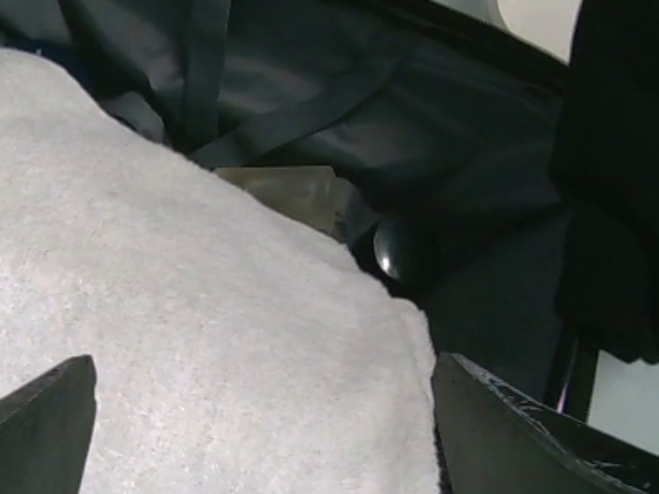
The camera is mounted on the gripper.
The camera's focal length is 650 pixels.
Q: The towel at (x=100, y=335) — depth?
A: 8 inches or so.
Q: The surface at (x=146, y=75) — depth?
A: 16 inches or so.
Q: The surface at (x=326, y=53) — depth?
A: 15 inches or so.
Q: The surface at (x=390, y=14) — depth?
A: 15 inches or so.
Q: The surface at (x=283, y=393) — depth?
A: 9 inches or so.
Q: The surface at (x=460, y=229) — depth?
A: 16 inches or so.
